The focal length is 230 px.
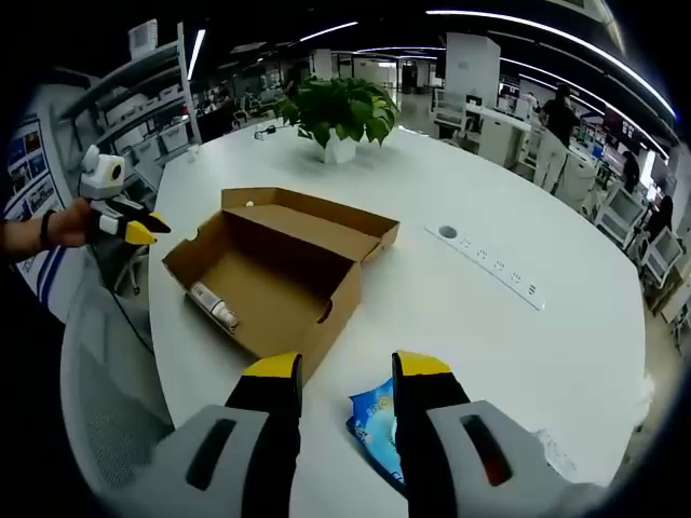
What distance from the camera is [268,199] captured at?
0.48 metres

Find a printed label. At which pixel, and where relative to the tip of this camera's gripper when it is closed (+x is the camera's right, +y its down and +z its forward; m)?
[212,302], offset (-0.217, 0.018, 0.173)

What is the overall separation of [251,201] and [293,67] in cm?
626.4

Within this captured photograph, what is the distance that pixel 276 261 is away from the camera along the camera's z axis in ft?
1.25

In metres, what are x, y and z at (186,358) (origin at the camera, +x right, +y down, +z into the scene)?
(-0.250, 0.162, 0.263)

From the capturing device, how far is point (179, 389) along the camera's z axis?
22.6 centimetres

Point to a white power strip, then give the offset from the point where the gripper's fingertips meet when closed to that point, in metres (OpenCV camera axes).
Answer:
[491,264], offset (0.263, -0.037, 0.241)

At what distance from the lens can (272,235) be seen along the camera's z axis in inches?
13.42

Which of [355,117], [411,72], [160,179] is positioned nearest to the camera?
[355,117]

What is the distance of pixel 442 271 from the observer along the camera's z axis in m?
0.37

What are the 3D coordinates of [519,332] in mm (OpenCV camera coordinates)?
(272, 122, 266)

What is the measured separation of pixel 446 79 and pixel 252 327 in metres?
5.66

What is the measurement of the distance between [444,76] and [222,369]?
5901 millimetres

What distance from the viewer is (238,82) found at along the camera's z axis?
13.367 feet

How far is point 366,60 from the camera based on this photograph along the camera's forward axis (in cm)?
424.0

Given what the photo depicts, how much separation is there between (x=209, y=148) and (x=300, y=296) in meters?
1.33

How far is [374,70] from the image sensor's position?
4.37 m

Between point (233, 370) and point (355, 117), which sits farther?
point (355, 117)

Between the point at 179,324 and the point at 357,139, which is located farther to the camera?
the point at 357,139
